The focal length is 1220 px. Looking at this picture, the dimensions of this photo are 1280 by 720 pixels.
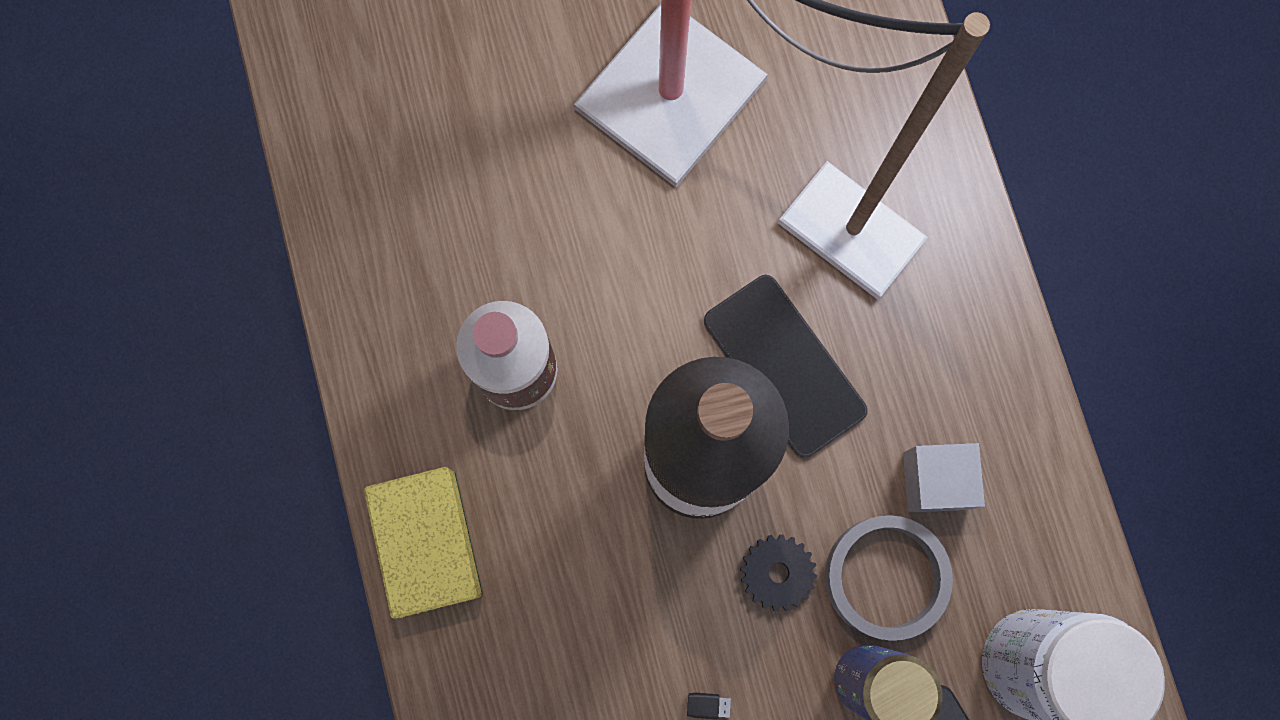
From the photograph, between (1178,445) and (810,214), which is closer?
(810,214)

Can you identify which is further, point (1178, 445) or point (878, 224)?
point (1178, 445)

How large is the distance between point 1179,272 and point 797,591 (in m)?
1.18

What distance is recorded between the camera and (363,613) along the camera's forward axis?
1.76 meters

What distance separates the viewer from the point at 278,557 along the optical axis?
5.814ft

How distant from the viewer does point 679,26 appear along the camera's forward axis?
876 mm

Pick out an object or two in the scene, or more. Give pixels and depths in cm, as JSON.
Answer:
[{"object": "block", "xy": [943, 478], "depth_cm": 92.2}]

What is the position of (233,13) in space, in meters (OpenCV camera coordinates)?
(-0.347, -0.296, 1.041)

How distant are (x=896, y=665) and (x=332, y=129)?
0.62 metres

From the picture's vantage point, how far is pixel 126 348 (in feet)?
5.99

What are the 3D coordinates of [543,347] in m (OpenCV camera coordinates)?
(-0.070, -0.009, 0.879)

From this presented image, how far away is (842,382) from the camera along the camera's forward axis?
0.97m

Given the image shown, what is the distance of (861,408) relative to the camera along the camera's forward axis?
0.97 meters

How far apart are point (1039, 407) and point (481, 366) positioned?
0.45 meters

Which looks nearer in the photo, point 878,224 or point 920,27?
point 920,27

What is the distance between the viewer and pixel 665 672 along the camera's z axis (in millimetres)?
943

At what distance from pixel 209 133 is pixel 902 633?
140.9 centimetres

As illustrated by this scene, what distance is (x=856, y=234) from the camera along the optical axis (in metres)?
0.99
